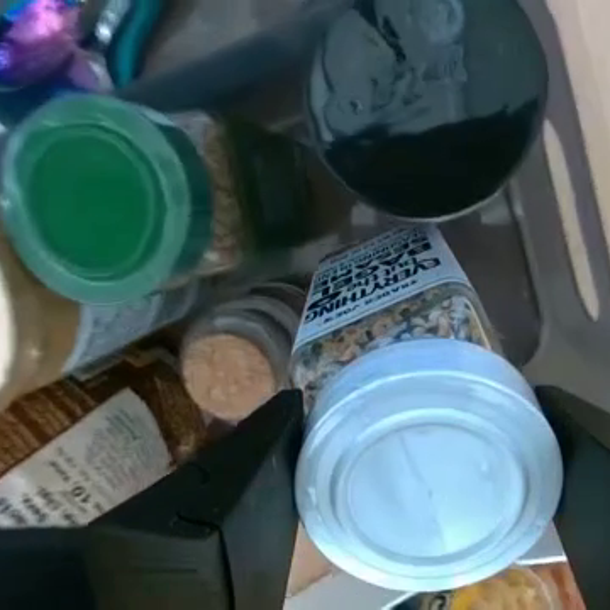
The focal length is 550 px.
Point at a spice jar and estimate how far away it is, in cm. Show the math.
Position in the image: (149, 195)
Edges: (155, 112), (155, 290)
Size in pixels = 290 - 112 = 178 px
True size ≈ 3.8 cm
Depth = focal length * true size / size in pixels = 550 * 3.8 / 178 = 11.7 cm
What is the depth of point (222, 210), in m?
0.14
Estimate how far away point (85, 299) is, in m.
0.12
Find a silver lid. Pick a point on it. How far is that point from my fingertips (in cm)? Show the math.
Where the fingertips would meet: at (414, 406), depth ≈ 11.0 cm
Silver lid: at (429, 476), depth ≈ 8.3 cm
Forward = object depth - fingertip depth = 8.3 - 11.0 = -2.7 cm
Right of the fingertips ≈ 0.0 cm
Down from the fingertips ≈ 0.6 cm
Straight-line distance = sqrt(forward^2 + right^2 + down^2) = sqrt((-2.7)^2 + 0.0^2 + 0.6^2) = 2.8 cm
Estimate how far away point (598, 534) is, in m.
0.08
